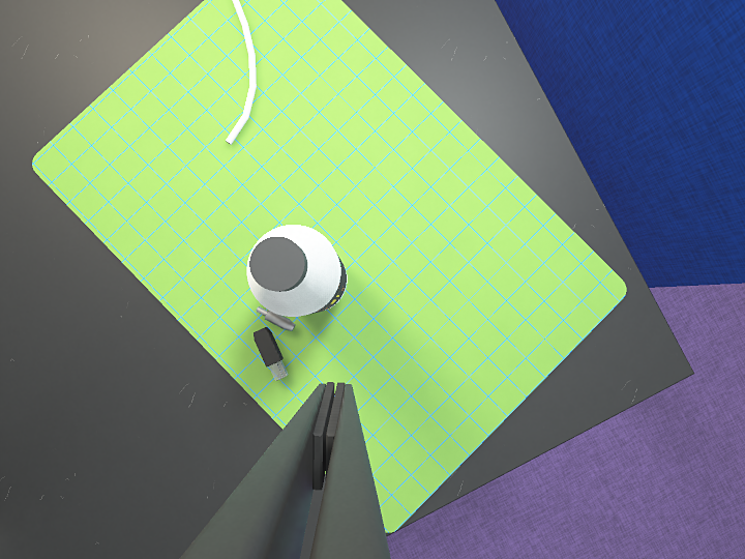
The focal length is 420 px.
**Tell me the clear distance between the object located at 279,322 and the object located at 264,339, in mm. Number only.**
6

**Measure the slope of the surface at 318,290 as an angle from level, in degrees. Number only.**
62

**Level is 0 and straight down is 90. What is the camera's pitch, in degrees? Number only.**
87

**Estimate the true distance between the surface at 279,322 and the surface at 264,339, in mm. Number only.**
20

